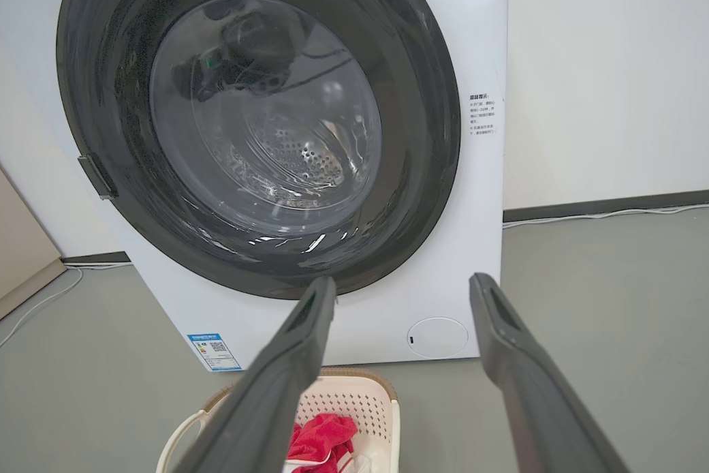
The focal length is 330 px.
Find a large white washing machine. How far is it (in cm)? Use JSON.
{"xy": [283, 109], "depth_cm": 46.6}
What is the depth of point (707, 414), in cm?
52.1
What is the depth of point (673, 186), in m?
1.08
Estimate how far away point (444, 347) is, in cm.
68.1
